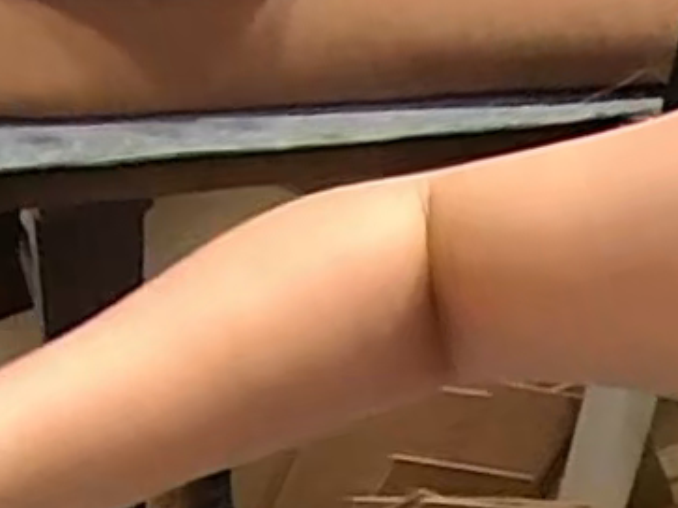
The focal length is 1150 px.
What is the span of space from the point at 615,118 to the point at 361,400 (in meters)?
0.728

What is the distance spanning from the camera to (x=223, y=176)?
3.082 feet

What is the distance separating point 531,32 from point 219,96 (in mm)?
312

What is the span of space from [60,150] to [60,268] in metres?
0.156

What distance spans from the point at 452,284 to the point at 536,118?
2.250 ft

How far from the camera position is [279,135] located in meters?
0.950

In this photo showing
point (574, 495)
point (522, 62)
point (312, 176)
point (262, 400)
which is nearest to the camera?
point (262, 400)

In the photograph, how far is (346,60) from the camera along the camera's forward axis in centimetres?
103.7

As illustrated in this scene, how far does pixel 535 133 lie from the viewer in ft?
3.409

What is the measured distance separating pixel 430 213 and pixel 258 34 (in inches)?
24.68

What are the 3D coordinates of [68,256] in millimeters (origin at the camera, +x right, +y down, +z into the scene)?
(-237, 2, 992)

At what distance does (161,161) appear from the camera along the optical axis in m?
0.897

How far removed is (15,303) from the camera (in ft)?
5.008

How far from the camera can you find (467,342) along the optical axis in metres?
0.385

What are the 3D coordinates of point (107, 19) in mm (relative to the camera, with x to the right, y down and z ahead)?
(-189, -192, 930)

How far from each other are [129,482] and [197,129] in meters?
0.597

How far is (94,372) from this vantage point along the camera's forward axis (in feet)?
1.138

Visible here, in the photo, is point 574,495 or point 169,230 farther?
point 574,495

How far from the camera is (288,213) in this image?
0.406 meters

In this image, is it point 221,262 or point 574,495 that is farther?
point 574,495

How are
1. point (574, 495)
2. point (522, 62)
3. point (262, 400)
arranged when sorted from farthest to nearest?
point (574, 495)
point (522, 62)
point (262, 400)

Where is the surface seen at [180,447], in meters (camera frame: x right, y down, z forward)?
(-0.050, 0.061, 0.358)

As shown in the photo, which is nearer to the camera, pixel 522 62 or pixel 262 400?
pixel 262 400
